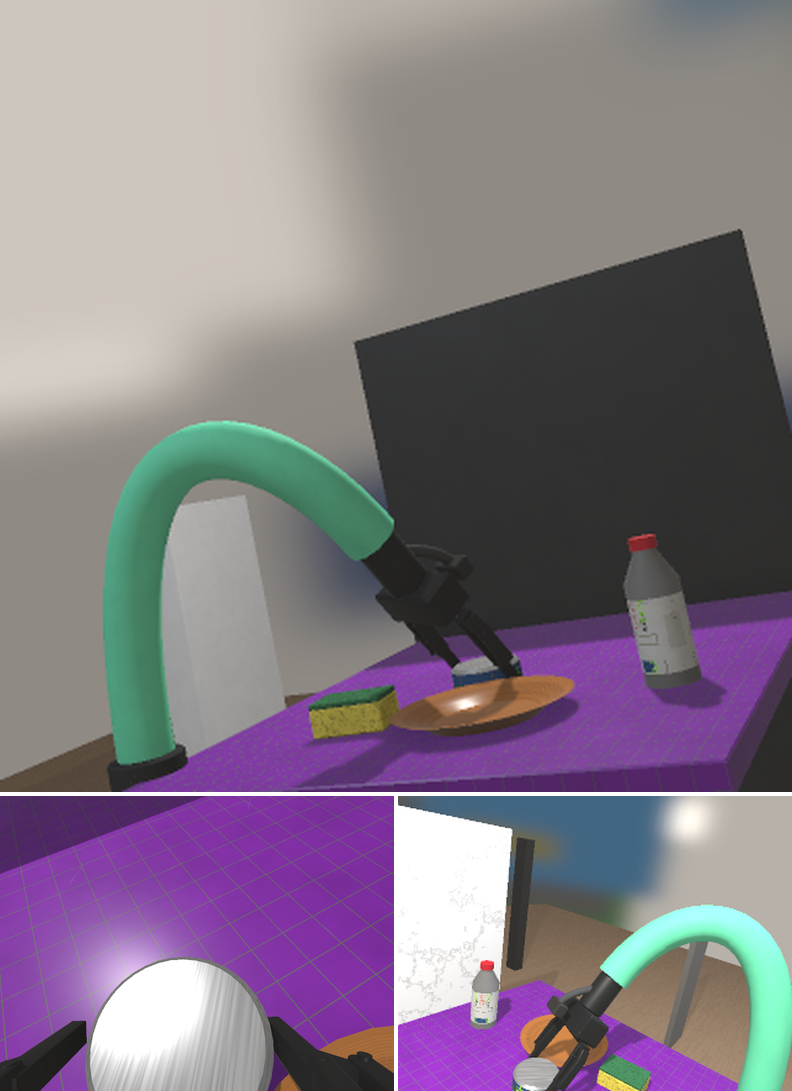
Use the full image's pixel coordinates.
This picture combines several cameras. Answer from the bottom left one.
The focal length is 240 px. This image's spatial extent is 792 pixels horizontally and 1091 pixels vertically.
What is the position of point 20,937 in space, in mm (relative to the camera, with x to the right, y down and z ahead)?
(-141, -5, 188)

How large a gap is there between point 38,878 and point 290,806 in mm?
267

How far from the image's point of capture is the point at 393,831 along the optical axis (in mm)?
218

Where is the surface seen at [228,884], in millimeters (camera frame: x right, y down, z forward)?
(27, -50, 200)

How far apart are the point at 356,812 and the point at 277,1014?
0.756ft

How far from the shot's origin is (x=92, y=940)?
0.18 metres

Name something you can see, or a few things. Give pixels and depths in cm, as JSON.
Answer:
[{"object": "can", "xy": [180, 1032], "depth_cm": 10.5}]

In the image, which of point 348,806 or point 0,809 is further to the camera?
point 0,809

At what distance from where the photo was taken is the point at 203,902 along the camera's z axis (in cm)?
19.2

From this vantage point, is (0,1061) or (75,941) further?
(75,941)

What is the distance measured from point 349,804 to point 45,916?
317 mm

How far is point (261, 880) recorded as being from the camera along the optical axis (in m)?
0.20

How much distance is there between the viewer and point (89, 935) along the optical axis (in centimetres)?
18.3

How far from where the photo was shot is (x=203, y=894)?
19.7cm

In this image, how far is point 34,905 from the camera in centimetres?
20.7

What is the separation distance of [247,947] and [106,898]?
12.7 centimetres

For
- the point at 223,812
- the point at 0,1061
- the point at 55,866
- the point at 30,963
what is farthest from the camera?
the point at 223,812

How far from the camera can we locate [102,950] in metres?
0.17
